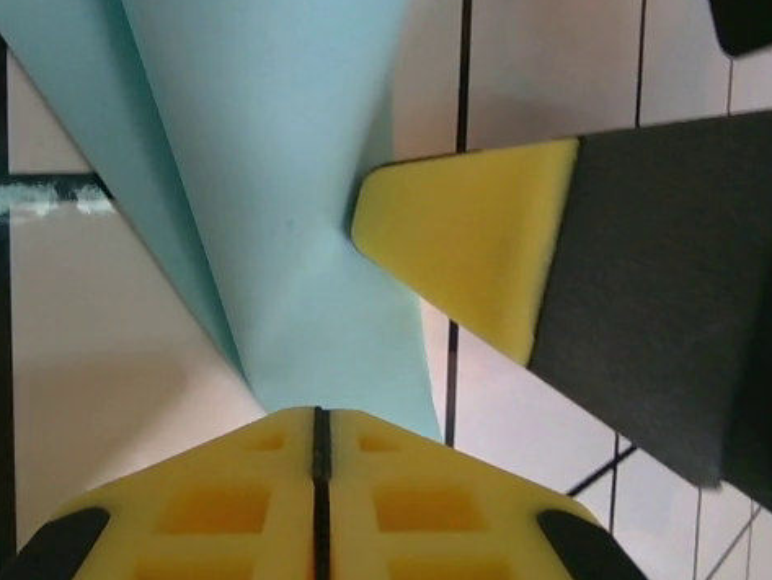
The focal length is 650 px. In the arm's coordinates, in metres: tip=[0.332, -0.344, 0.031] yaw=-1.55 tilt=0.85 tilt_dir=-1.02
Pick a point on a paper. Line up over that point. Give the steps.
Paper: pixel (268, 53)
Going straight down, the gripper lands at: (235, 401)
Error right in the image ~ 0.003 m
Error up in the image ~ 0.058 m
Image right, in the arm's axes = (cos(yaw), sin(yaw)) = (cos(-1.55), sin(-1.55)) = (0.021, -1.000)
Image up, in the arm's axes = (-sin(yaw), cos(yaw)) = (1.000, 0.021)
Move = error right * image right + error up * image up = 0.003 * (0.021, -1.000) + 0.058 * (1.000, 0.021) = (0.058, -0.002) m
New position = tip + move = (0.332, -0.344) + (0.058, -0.002) = (0.390, -0.346) m
Distance to move = sqrt(0.058**2 + (-0.002)**2) = 0.058 m
Lined up already (within 0.02 m)? 0.058 >= 0.02, so no
